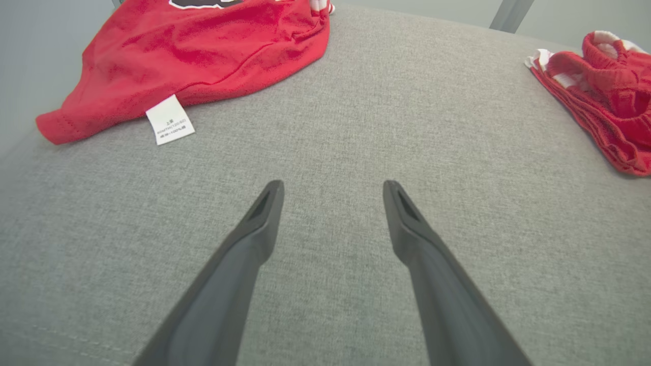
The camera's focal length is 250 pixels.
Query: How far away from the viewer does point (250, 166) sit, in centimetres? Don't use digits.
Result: Seventeen centimetres.
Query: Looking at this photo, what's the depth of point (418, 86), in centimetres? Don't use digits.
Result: Twenty-three centimetres.
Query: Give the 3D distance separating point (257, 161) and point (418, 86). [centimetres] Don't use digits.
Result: Sixteen centimetres.
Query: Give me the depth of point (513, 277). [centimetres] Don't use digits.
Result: Fourteen centimetres.
